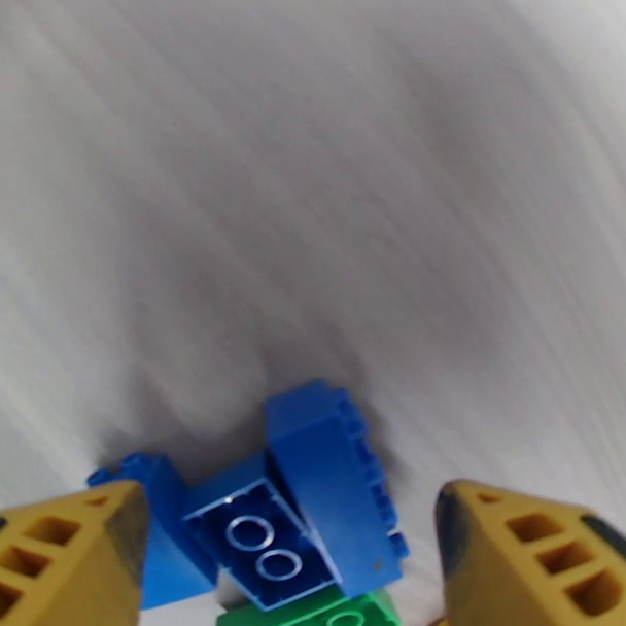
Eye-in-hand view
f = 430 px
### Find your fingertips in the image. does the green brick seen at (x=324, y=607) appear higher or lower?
lower

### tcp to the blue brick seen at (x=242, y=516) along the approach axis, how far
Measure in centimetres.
1.3 cm

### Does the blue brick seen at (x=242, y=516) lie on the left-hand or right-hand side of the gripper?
left

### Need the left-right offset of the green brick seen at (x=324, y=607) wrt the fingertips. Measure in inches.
0.4 in right

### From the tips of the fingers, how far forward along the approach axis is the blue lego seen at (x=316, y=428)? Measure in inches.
0.7 in

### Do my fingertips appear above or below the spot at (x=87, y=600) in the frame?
above

